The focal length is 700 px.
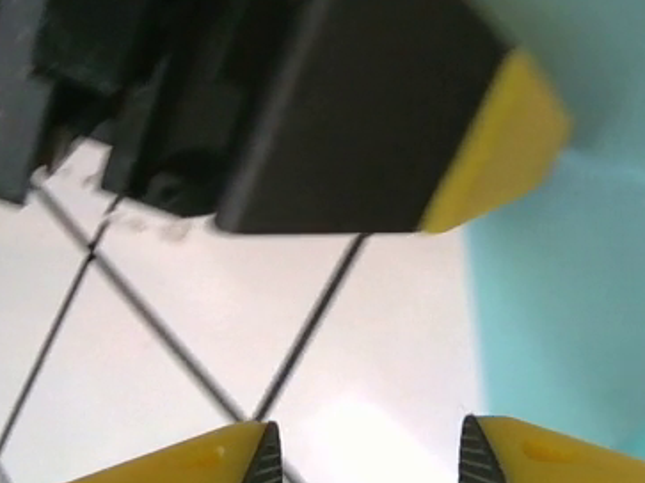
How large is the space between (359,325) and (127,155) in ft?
0.311

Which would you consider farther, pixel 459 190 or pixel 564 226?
pixel 564 226

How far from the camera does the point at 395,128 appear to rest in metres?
0.110

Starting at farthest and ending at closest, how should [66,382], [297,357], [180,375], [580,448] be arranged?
1. [66,382]
2. [180,375]
3. [297,357]
4. [580,448]

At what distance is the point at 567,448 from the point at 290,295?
0.434 feet

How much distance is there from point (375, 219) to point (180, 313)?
0.430ft

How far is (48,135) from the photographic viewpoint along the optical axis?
0.102m

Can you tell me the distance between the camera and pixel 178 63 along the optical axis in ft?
0.357

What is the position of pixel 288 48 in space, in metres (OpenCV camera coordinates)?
(-0.005, -0.028, 0.102)

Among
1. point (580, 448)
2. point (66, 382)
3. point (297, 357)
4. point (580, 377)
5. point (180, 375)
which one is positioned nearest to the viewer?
point (580, 448)

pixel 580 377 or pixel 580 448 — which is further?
pixel 580 377

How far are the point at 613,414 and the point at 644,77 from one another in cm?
7.4

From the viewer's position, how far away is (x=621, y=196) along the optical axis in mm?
151

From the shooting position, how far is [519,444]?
0.264 feet

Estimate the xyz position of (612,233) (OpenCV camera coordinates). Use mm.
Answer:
(64, -2, 151)

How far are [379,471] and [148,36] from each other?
0.126 metres

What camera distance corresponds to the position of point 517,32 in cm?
16.8

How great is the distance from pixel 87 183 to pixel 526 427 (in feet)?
0.731

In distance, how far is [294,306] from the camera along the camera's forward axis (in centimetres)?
20.4

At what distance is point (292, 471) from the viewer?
0.200 m

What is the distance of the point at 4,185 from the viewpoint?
0.333 feet

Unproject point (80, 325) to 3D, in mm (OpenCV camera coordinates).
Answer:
(-89, 31, 265)

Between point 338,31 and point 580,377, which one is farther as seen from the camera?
point 580,377
